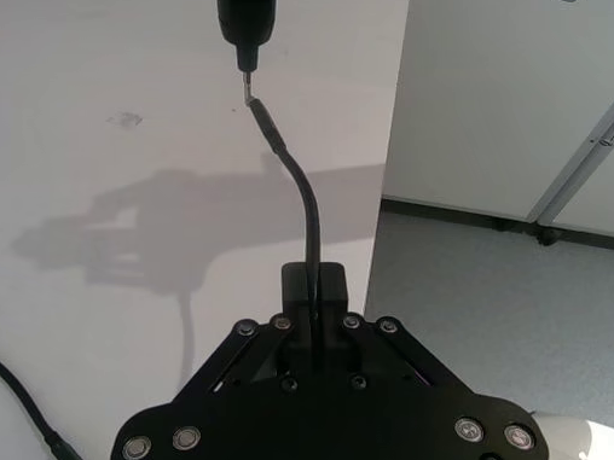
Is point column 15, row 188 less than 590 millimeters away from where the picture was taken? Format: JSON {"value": true}
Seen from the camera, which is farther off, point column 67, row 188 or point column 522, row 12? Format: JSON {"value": "point column 522, row 12"}
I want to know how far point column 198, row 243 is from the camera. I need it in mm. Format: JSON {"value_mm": 337}
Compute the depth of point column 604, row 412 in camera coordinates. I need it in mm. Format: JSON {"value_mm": 1103}
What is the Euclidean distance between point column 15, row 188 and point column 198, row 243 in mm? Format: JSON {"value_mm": 138}
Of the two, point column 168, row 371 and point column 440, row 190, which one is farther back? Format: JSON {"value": "point column 440, row 190"}
